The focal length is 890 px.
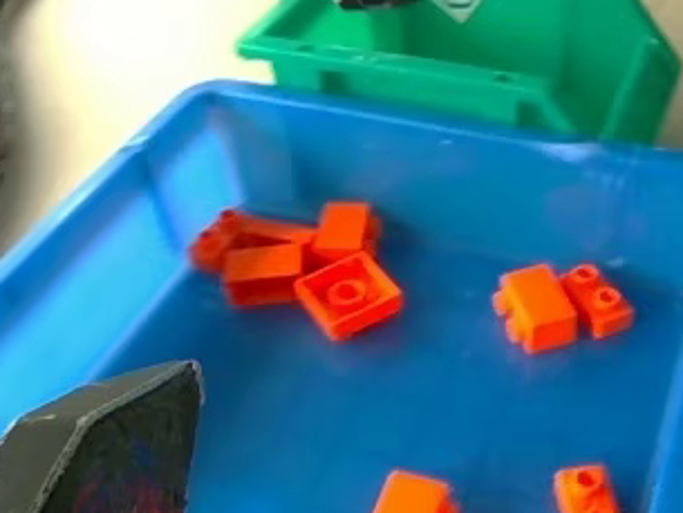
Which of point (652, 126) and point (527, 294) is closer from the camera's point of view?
point (527, 294)

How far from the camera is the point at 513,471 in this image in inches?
10.56

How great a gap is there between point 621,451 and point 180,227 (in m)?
0.190

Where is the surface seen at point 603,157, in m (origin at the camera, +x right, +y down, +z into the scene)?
(0.090, -0.034, 0.298)

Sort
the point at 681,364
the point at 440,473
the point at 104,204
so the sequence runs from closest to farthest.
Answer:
the point at 681,364 → the point at 440,473 → the point at 104,204

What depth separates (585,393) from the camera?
28.6 cm

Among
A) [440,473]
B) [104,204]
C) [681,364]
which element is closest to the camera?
[681,364]

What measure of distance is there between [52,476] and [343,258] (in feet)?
0.891

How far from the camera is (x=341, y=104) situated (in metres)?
0.338

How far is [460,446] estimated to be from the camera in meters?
0.279

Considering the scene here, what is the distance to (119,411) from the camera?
0.079 m

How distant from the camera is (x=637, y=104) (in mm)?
344

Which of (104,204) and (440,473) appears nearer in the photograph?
(440,473)

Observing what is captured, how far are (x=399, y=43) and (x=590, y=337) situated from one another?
0.626ft

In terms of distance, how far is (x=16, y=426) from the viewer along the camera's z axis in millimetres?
77

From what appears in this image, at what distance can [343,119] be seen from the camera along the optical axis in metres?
0.337

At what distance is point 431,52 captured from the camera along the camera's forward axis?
1.402 ft

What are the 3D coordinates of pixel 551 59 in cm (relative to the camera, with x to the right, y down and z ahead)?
(9.6, -8.9, 40.2)

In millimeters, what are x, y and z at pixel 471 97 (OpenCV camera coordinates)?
(47, -56, 318)

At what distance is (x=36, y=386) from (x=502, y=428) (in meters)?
0.157

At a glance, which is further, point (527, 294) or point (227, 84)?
point (227, 84)

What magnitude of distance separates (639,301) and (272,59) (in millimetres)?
165

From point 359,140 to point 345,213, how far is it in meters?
0.030
